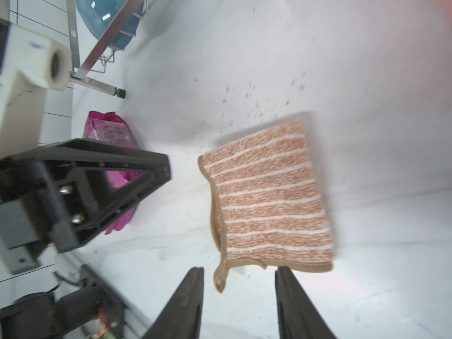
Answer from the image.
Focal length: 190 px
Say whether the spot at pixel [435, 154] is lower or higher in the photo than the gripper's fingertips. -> higher
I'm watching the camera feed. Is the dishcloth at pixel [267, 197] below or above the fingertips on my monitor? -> above
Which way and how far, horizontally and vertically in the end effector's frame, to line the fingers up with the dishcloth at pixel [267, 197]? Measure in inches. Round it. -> right: 1 in / down: 1 in
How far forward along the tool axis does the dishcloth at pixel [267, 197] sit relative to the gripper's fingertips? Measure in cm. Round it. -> 10 cm
